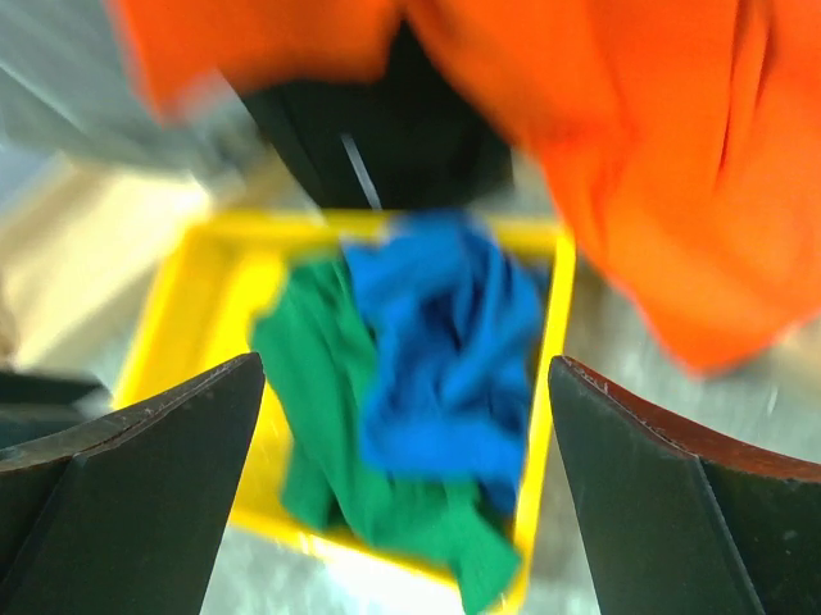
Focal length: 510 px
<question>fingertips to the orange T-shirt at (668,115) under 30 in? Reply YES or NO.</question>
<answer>YES.</answer>
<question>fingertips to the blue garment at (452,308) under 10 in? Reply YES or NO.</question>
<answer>YES.</answer>
